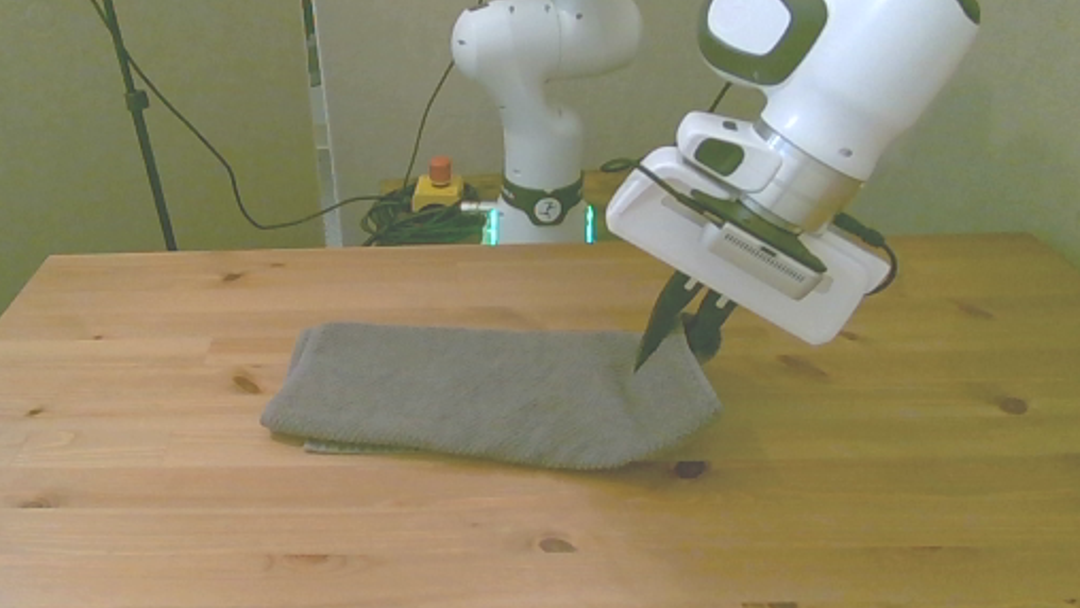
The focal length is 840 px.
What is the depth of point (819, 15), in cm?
55.0
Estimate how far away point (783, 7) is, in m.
0.560
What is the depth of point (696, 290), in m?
0.653
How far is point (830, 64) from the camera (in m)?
0.545
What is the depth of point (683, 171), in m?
0.602
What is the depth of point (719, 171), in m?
0.588
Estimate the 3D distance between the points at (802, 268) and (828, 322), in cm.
4.7
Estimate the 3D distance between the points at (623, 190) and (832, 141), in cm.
14.2
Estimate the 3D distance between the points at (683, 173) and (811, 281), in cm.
12.9
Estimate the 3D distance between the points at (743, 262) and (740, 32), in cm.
16.5
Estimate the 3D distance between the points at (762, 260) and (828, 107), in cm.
12.2
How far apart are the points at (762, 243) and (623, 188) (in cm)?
10.9
